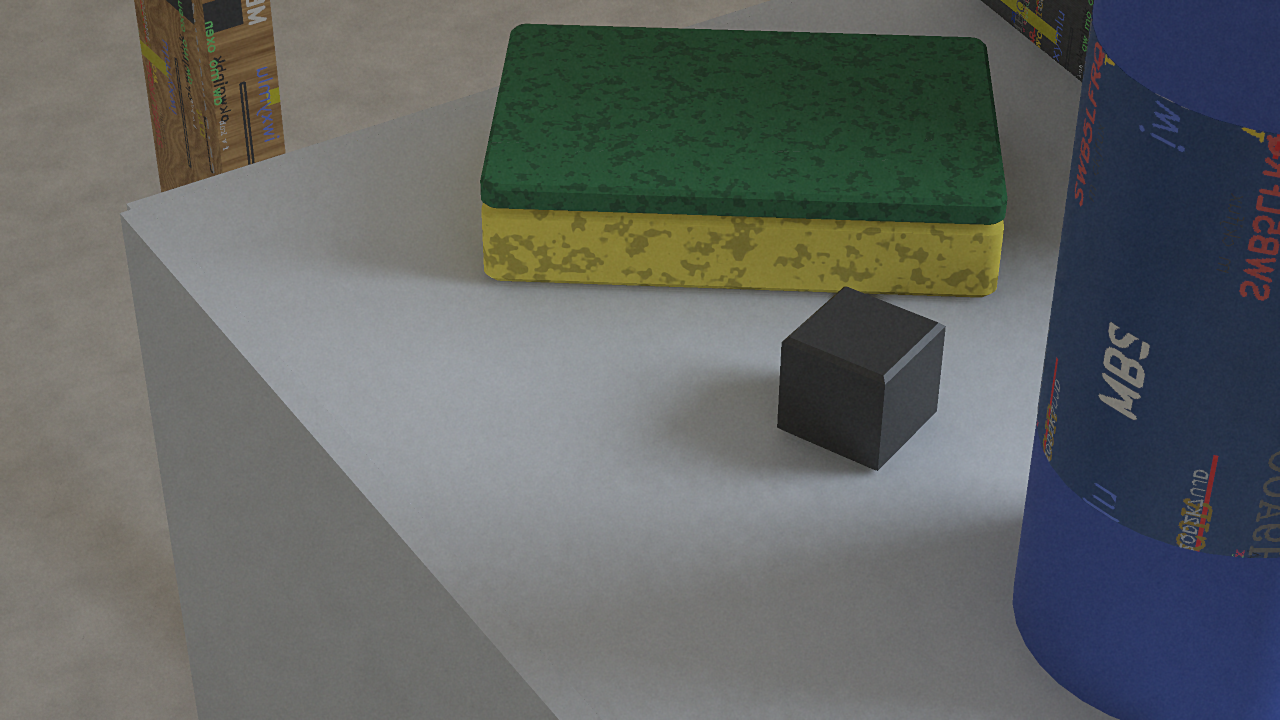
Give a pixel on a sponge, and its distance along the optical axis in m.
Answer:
[744,161], 0.476 m

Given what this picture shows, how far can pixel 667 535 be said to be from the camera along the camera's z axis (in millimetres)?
419

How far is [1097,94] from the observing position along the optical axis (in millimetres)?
334

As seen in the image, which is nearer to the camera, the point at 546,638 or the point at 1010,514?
the point at 546,638

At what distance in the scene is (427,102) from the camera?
2965 millimetres

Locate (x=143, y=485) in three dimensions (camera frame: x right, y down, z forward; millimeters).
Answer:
(-507, 128, 2347)

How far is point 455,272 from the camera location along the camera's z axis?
0.486 metres

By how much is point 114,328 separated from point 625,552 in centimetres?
222.8

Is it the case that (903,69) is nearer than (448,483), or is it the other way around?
(448,483)

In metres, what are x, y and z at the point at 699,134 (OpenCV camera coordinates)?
(0.013, -0.047, 0.484)

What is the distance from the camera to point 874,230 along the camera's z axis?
46.9cm

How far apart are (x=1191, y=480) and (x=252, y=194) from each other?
0.241m

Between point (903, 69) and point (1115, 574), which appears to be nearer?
point (1115, 574)

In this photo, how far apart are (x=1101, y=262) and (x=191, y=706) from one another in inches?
72.71

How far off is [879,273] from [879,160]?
23mm

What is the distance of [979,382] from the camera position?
0.457 metres

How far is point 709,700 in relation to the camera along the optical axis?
386 millimetres

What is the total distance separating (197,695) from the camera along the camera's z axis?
23.19 inches
